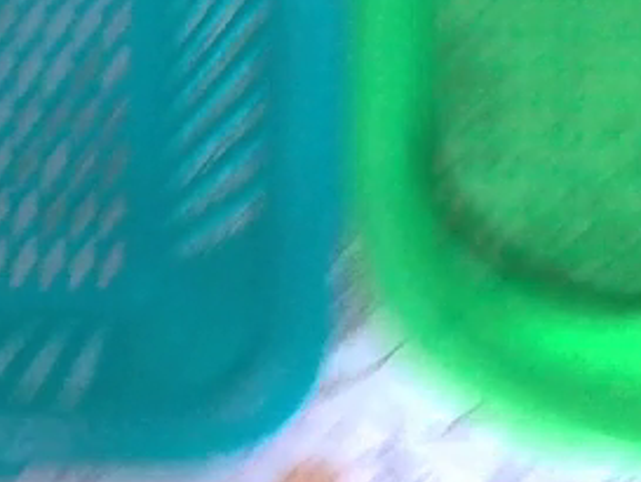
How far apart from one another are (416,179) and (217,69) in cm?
7.2

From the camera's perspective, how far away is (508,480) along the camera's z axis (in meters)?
0.288

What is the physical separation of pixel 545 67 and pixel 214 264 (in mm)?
144

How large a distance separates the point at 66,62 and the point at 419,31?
0.363 ft

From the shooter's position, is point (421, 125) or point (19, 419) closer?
point (19, 419)

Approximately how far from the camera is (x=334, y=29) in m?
0.187

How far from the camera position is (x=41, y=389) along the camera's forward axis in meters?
0.183

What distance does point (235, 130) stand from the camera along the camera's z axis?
0.235 m

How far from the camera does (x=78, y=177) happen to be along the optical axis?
0.276 meters

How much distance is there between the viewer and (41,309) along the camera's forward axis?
0.879 ft

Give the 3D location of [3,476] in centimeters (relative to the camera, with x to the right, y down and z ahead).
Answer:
(-6.0, 4.5, 16.6)

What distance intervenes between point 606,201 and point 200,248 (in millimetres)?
138

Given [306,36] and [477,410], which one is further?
[477,410]

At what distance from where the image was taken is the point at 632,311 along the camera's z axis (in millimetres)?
298

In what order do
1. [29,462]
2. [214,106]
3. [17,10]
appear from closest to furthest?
[29,462] → [214,106] → [17,10]

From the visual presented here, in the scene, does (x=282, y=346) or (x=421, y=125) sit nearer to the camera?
(x=282, y=346)

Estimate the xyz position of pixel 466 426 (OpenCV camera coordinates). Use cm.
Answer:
(4.4, 5.7, 28.8)

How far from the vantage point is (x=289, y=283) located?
0.179 m

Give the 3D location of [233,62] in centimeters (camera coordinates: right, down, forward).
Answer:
(-2.4, -4.9, 25.5)

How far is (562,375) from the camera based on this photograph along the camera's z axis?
288mm

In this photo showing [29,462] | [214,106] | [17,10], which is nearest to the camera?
[29,462]

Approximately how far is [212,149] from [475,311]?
3.80 inches
